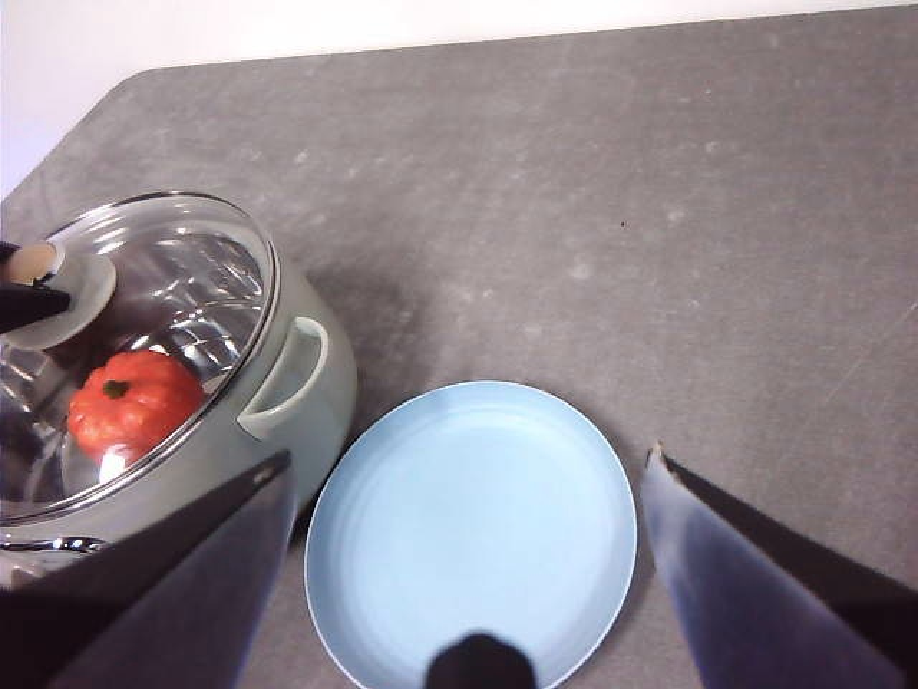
the plate located at (474, 531) offset from the gripper tips along pointing direction ... 21.4 cm
lateral gap from the jaws to the pumpkin located at (136, 406) ... 20.2 cm to the left
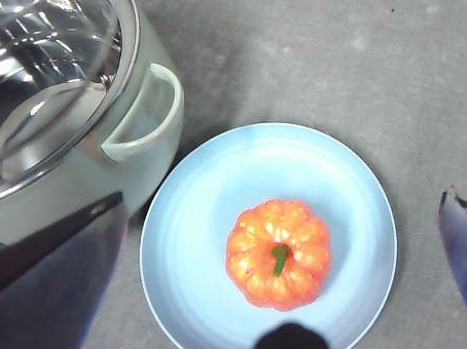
the orange-red pumpkin located at (279, 253) offset from the gripper tips along pointing direction ... 14.9 cm
lateral gap from the jaws to the steamer located at (142, 125) ... 10.0 cm to the left
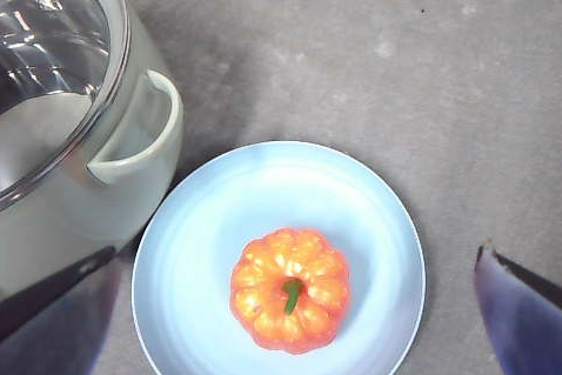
the pumpkin located at (290, 289) offset from the gripper tips along pointing direction ... 15.6 cm
lateral gap from the jaws to the pumpkin located at (290, 289) ... 0.4 cm to the left
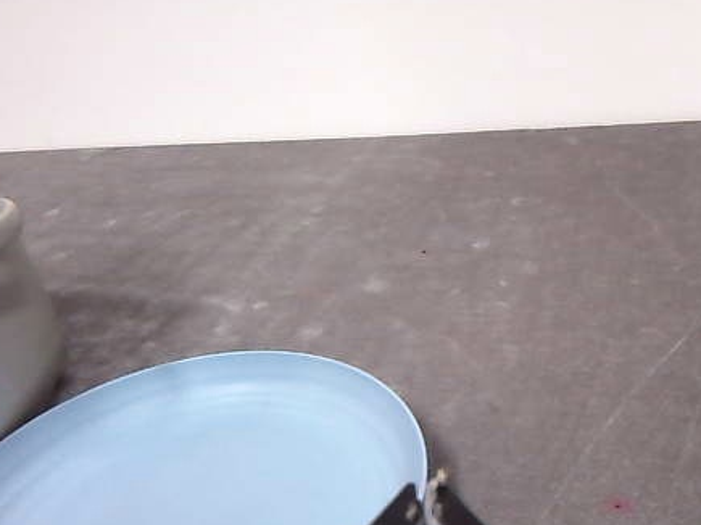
the blue plate located at (157, 511) offset from the gripper tips along pointing direction ... 15.3 cm
lateral gap from the jaws to the blue plate located at (157, 511) ... 11.5 cm to the left
